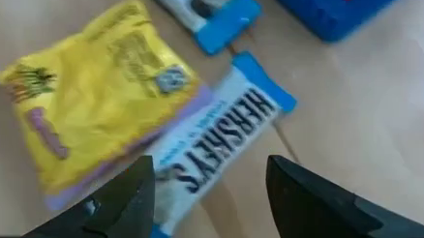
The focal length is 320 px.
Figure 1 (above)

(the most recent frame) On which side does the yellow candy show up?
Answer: left
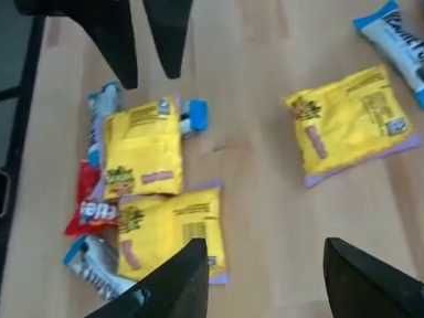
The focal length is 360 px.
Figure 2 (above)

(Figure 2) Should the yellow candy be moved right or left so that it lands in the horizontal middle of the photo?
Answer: left
